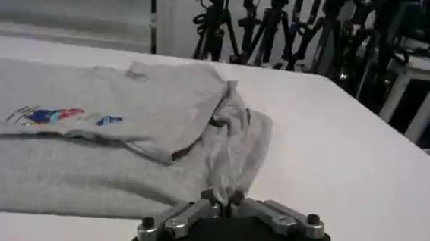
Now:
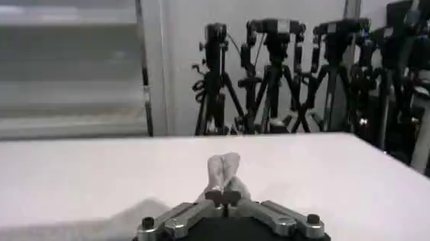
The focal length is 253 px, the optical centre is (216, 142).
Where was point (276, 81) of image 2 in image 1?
[274, 26]
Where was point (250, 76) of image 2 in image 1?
[250, 17]
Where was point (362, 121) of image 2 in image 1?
[342, 76]
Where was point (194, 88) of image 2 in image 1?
[195, 21]
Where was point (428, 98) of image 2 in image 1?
[402, 63]
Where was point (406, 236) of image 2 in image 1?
[336, 133]
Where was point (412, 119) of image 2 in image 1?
[385, 81]
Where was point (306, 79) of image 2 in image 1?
[302, 29]
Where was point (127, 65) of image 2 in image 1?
out of view
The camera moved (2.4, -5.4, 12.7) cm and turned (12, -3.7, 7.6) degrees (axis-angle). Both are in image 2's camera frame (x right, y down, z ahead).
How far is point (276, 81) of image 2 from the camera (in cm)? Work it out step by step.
In image 1: (274, 26)
Lens distortion: small
With the camera's turn undone = (274, 26) rotated by (-12, 3.7, -7.6) degrees = (275, 77)
Shift in y = 77 - 81 = -4 px, too small to triangulate
Estimated depth ≈ 107.1 cm
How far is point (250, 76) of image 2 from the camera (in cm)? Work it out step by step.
In image 1: (250, 17)
Lens distortion: small
With the camera's turn undone = (250, 17) rotated by (-12, 3.7, -7.6) degrees = (251, 73)
Shift in y = 73 - 76 = -3 px, too small to triangulate
Estimated depth ≈ 100.1 cm
